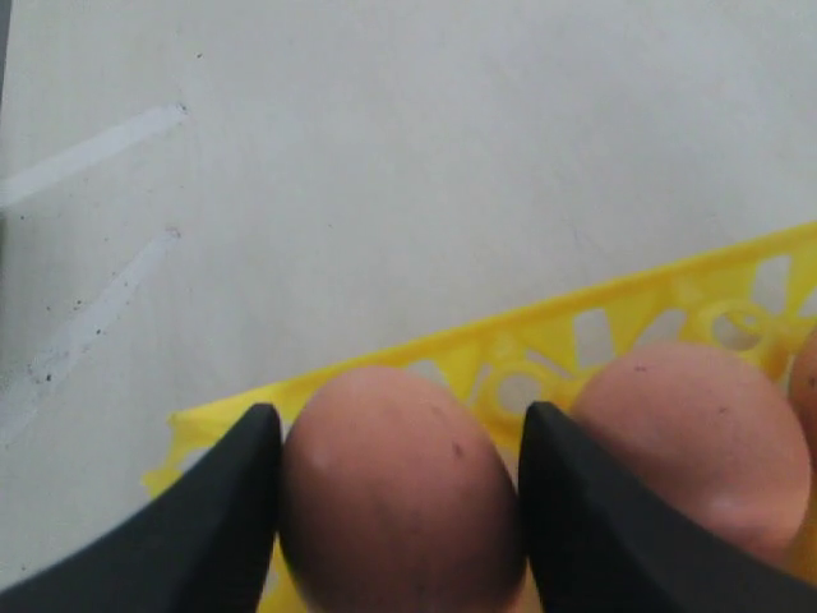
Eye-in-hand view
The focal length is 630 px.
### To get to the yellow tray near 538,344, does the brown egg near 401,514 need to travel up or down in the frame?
up

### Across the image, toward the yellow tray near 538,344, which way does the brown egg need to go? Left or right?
right

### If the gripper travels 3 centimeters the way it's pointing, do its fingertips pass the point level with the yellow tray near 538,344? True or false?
false

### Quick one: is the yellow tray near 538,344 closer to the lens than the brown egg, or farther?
farther

